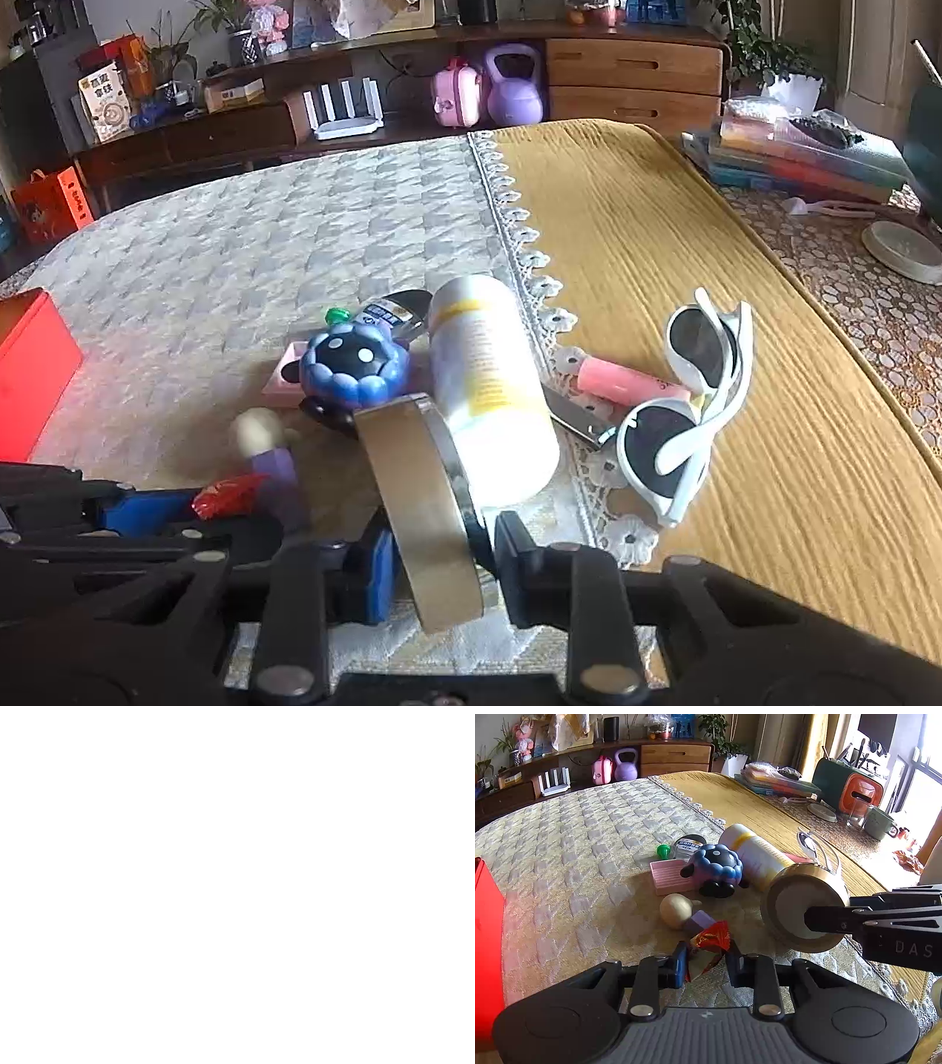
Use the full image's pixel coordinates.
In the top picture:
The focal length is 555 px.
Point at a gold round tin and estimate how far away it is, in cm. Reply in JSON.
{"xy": [421, 510], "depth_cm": 12.3}
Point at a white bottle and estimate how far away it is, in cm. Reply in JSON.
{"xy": [487, 383], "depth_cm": 20.7}
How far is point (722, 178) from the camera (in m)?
0.423
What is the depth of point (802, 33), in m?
1.129
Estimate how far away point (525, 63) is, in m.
1.415
